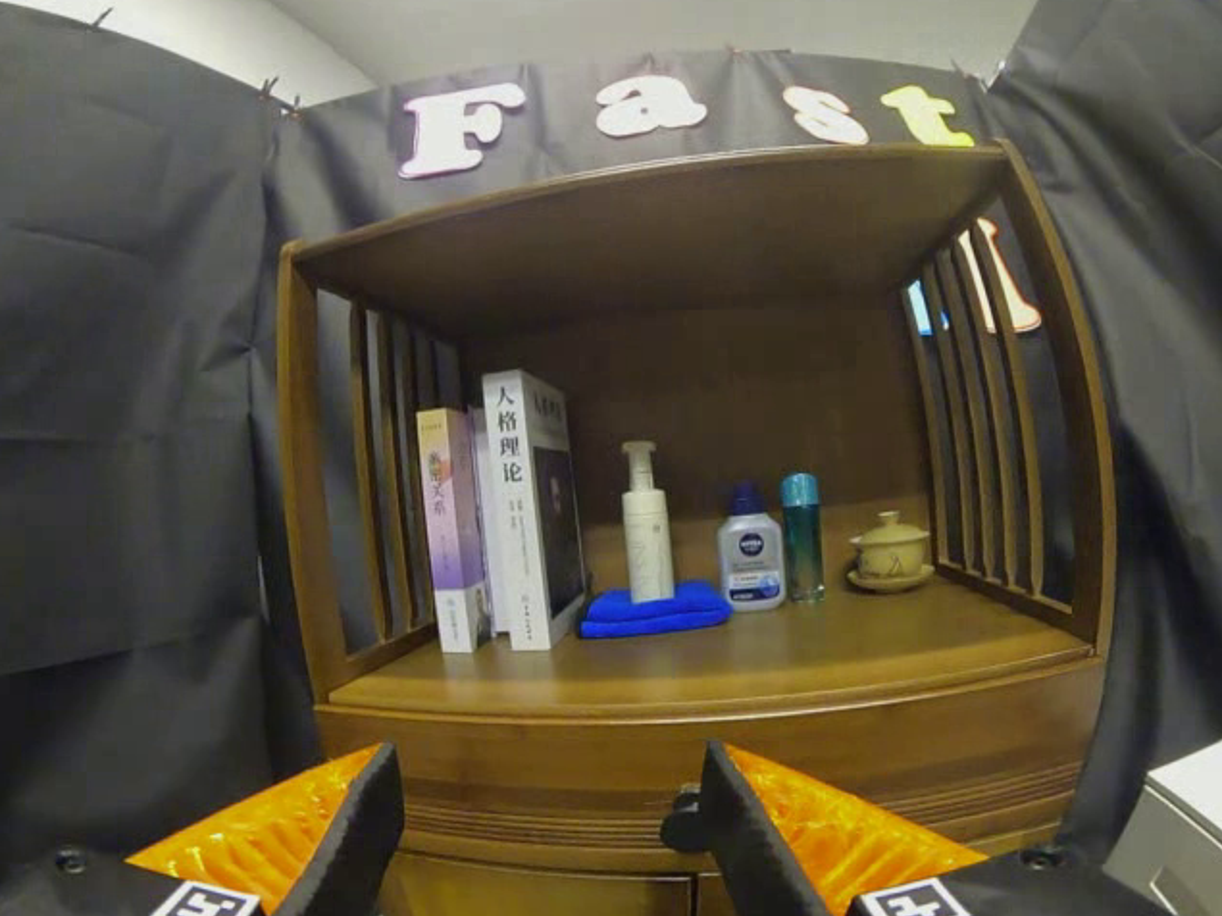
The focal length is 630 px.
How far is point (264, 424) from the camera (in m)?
0.947
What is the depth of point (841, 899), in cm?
7.1
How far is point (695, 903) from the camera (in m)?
0.347
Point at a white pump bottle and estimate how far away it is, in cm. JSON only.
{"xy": [647, 505], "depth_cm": 61.0}
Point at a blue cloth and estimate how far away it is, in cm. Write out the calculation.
Location: (689, 610)
Edges: (584, 617), (723, 600)
Size in the image = √((723 - 584)² + (617 - 600)²) = 140 px
Real size ≈ 12.6 cm
Depth = focal length × real size / size in the image = 630 × 12.6 / 140 = 56.7 cm
